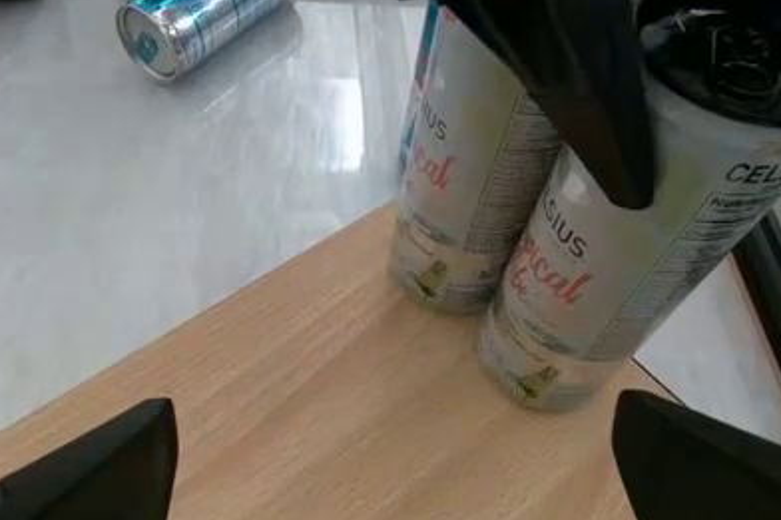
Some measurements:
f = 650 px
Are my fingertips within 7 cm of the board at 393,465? no
